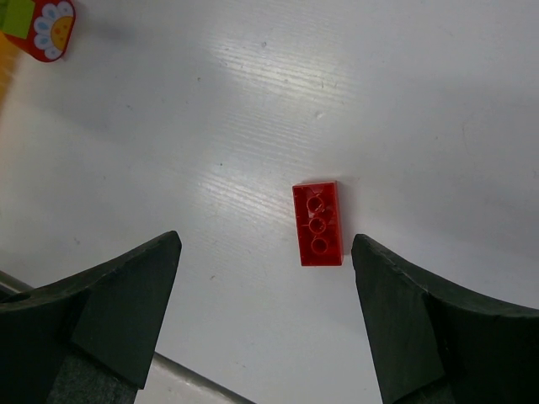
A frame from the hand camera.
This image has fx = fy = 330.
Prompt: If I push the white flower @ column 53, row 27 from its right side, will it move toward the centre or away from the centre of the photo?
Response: away from the centre

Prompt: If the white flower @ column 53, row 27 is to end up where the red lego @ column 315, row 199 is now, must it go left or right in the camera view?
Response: right

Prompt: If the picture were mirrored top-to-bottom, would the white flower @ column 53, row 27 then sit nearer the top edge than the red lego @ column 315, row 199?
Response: no

